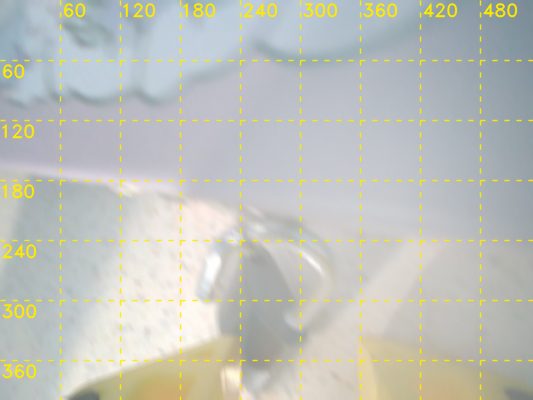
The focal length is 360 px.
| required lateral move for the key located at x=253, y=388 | left |
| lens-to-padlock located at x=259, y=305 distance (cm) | 9 |
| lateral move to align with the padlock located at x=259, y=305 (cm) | left by 1 |
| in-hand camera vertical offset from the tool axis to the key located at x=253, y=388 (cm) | down by 2 |
